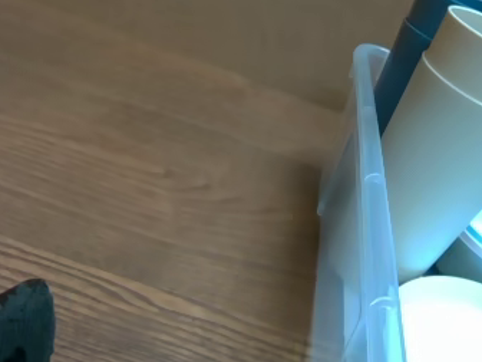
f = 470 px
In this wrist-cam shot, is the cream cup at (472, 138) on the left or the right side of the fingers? Easy: right.
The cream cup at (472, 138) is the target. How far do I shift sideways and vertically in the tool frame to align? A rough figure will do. Go 11 centimeters right and 4 centimeters down.
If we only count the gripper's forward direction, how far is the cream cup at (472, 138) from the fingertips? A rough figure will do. It's 17 centimeters.
